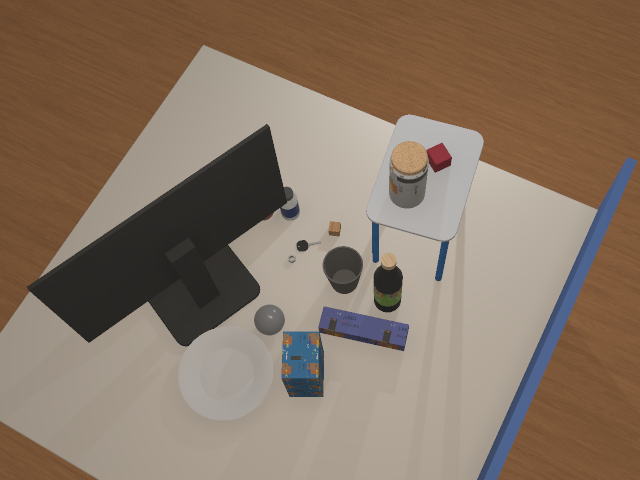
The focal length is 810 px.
Relative to the camera, the box near <303, 364> sits at a depth of 157 centimetres.
The estimated distance from the surface at <214, 261> to the surface at <327, 312> is 29 centimetres.
The camera sees the block near <439, 157> at a depth of 158 centimetres.
A string stretched from the plate near <225, 373> to the block near <439, 157> would measure 64 centimetres.
Seen from the camera, the bottle near <290, 206> lies at a depth of 181 centimetres.
